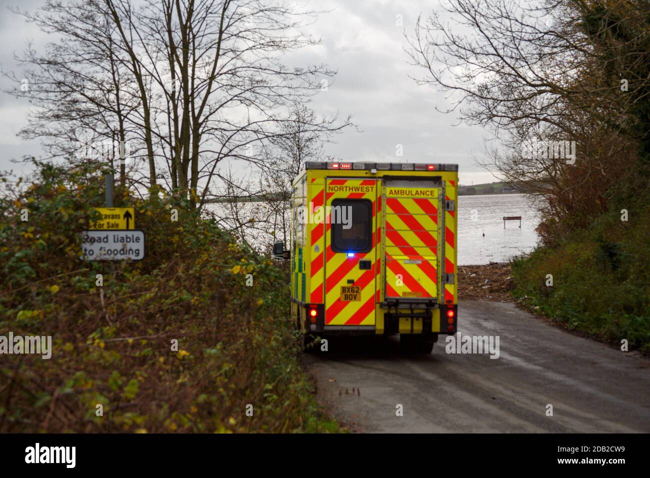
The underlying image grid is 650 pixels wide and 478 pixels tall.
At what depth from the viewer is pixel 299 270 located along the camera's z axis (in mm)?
12648

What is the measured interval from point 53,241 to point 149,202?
2532 millimetres

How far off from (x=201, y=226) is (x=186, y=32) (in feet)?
28.4

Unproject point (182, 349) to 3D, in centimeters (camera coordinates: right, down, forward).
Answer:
(-146, 113, 733)

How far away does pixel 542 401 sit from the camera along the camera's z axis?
8.66 m

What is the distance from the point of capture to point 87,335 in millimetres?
7297

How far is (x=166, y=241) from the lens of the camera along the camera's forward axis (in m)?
11.3

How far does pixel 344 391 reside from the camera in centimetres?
921

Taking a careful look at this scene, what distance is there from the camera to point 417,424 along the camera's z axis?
758cm

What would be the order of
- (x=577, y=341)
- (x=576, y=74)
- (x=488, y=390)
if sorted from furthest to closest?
(x=576, y=74) > (x=577, y=341) > (x=488, y=390)

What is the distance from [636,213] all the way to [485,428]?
14993 mm

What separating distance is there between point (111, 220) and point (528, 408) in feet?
18.7

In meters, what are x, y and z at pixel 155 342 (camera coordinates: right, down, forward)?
(-1.72, 1.05, 7.25)

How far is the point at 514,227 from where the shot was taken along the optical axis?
73250 mm

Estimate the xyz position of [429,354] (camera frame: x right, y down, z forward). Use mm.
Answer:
(1866, 2053, 12711)

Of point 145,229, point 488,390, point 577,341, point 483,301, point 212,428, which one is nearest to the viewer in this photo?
point 212,428

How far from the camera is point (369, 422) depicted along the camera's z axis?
7.62 m

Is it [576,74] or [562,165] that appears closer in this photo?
[576,74]

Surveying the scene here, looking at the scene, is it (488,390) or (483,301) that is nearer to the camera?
(488,390)

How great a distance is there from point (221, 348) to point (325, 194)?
474cm

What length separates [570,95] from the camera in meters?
15.5

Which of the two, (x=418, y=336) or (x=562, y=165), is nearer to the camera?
(x=418, y=336)
